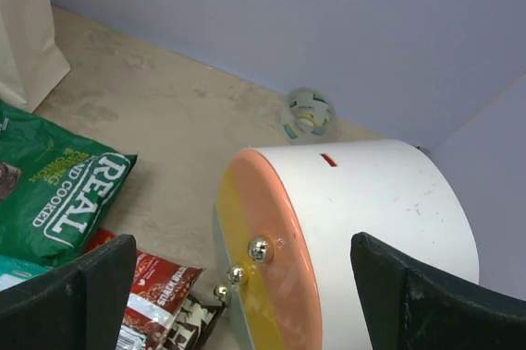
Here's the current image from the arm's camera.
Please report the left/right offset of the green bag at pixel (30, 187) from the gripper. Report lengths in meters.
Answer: 0.27 meters left.
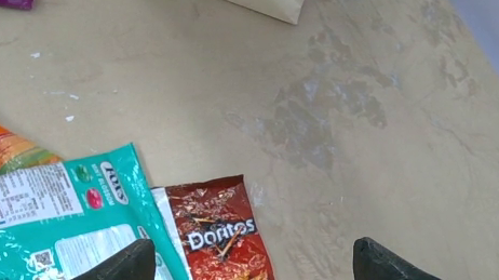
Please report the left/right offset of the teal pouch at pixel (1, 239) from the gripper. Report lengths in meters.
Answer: 0.17 meters left.
